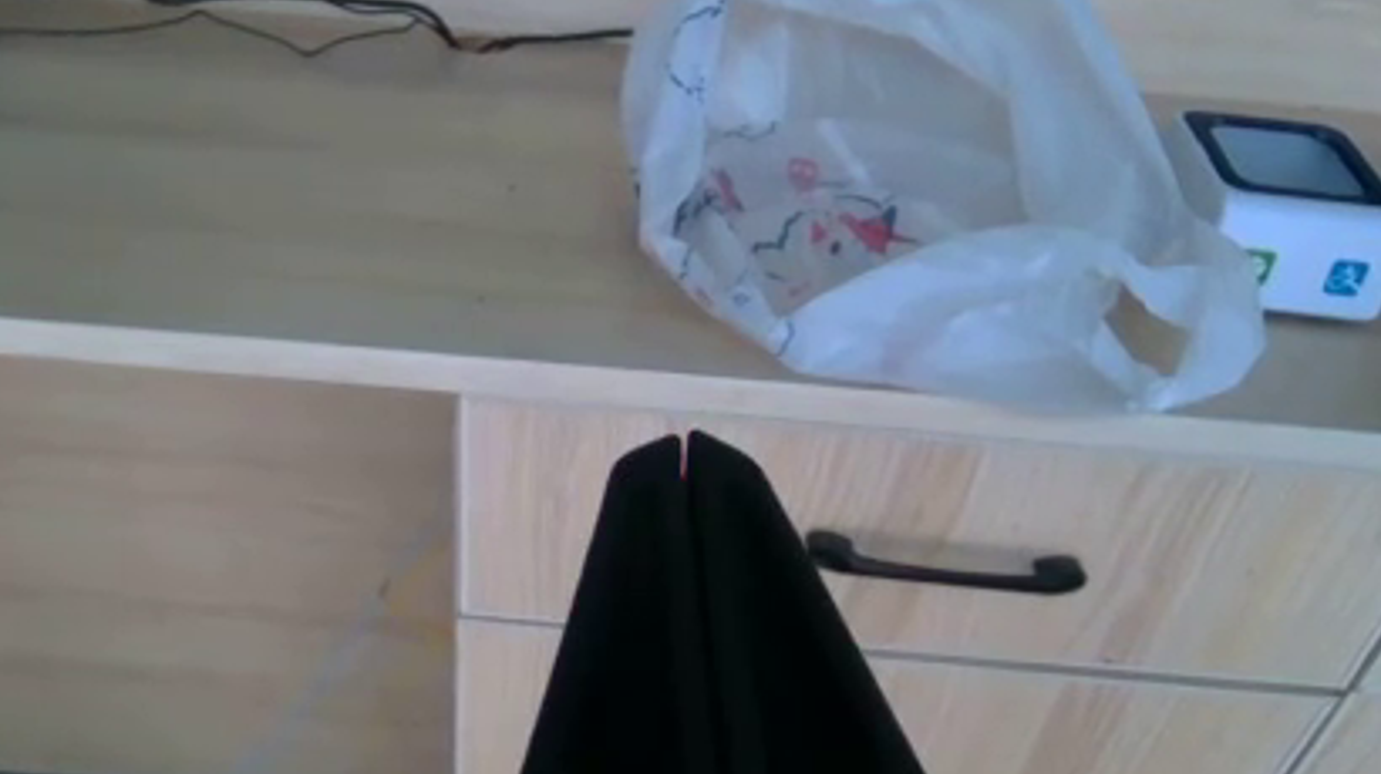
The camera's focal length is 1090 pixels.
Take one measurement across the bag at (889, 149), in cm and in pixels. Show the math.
Actual size: about 25.4 cm
Endpoints: (631, 149), (1160, 149)
Size in the image = 1160 - 631 = 529 px
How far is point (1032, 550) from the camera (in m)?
0.516
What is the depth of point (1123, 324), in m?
0.457
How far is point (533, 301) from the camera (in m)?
0.498
